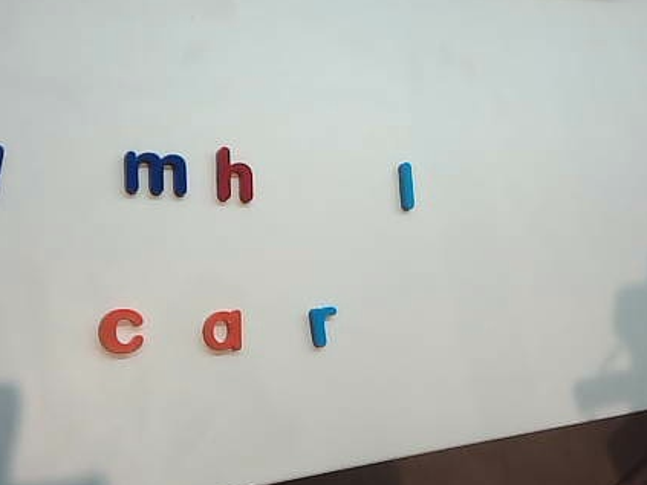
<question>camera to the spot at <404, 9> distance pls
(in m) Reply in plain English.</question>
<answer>The spot at <404, 9> appears at a camera distance of 0.492 meters.</answer>
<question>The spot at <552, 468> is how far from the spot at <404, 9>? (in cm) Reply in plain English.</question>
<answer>The 3D distance between the spot at <404, 9> and the spot at <552, 468> comes to 120.4 centimeters.</answer>
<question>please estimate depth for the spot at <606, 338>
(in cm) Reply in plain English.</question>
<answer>Looking through the camera, the spot at <606, 338> is about 51.2 centimeters away.</answer>
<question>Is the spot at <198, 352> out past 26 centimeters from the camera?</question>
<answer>yep</answer>
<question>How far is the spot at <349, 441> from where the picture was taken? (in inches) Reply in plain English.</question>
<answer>The estimated depth of the spot at <349, 441> from the camera is 16.2 inches.</answer>
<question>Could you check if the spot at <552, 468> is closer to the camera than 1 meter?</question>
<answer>nope</answer>
